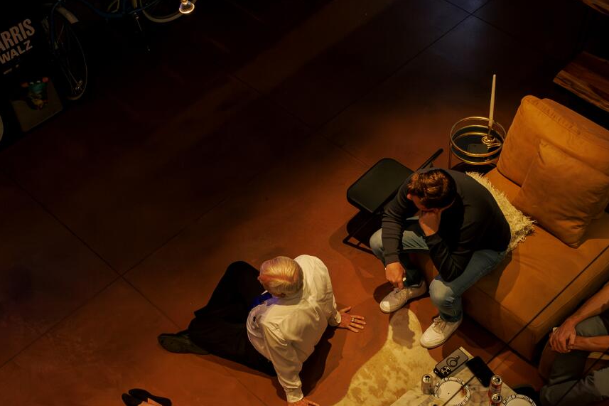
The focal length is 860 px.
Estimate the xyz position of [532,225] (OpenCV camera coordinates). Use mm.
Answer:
(1303, 132, 4862)

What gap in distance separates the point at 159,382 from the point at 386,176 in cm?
187

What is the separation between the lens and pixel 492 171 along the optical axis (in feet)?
17.1

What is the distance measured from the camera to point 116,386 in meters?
4.92

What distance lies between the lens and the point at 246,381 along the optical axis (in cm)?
488

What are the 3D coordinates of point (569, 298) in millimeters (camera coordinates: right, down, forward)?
(1445, 524, 4604)

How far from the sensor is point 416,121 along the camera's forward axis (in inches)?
242

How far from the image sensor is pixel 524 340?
463 centimetres

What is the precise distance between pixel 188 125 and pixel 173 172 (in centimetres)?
45

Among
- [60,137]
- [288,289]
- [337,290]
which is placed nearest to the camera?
[288,289]

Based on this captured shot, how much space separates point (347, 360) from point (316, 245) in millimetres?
869

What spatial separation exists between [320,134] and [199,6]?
5.65 feet

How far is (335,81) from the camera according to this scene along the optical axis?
6.48m

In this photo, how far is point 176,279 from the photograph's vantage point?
17.7 ft

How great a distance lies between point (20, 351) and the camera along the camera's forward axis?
511 cm

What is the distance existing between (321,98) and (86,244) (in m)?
2.01

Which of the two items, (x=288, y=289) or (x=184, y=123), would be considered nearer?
(x=288, y=289)

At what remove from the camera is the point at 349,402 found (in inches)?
186

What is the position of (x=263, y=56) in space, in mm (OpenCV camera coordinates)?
(-312, -1112, 6689)

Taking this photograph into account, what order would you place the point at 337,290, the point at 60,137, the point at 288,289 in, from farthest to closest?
the point at 60,137
the point at 337,290
the point at 288,289

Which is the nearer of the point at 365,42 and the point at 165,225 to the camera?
the point at 165,225

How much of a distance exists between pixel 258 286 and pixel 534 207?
1659 mm
